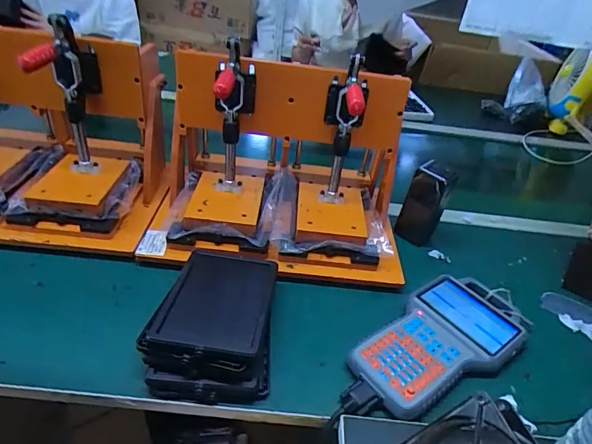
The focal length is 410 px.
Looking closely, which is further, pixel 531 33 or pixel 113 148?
pixel 113 148

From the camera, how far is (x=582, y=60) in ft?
3.681

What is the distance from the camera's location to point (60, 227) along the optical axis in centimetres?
57.9

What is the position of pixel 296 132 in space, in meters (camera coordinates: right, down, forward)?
(0.001, -0.137, 0.629)

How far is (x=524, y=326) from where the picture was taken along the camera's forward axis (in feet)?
1.793

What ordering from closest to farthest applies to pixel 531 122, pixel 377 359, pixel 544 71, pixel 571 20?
1. pixel 377 359
2. pixel 571 20
3. pixel 531 122
4. pixel 544 71

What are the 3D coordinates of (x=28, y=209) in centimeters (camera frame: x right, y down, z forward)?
(-37.7, -1.7, 58.1)

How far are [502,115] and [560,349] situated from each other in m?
0.933

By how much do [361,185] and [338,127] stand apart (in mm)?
171

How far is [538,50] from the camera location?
4.910ft

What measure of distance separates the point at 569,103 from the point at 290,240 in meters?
1.020

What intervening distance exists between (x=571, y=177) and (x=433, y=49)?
566 mm

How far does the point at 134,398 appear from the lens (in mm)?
425

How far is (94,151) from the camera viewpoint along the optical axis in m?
0.692

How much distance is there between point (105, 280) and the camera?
550 millimetres

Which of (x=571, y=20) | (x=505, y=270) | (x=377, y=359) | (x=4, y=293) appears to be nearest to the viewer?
(x=377, y=359)

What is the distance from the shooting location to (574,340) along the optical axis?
0.563 meters

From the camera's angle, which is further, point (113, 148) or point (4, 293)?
point (113, 148)

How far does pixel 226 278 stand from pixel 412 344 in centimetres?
25.1

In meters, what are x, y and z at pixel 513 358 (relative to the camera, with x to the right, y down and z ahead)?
(0.271, 0.170, 0.513)

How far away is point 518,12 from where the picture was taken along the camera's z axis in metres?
0.575

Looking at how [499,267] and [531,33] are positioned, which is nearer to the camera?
[531,33]

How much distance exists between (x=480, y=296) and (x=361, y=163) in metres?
0.293
